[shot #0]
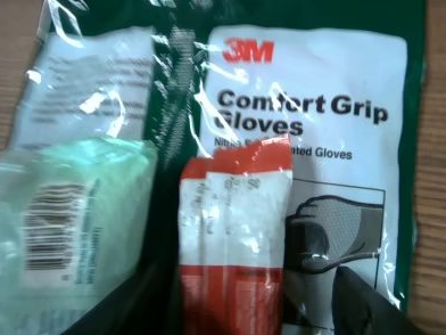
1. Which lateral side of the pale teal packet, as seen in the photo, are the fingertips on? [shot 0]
right
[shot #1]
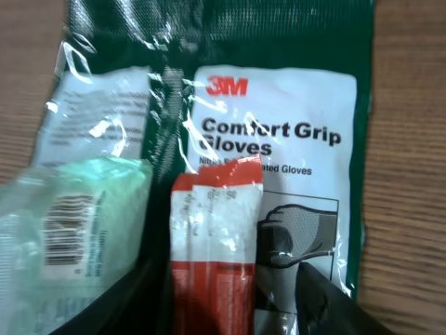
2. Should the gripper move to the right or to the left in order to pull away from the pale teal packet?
right
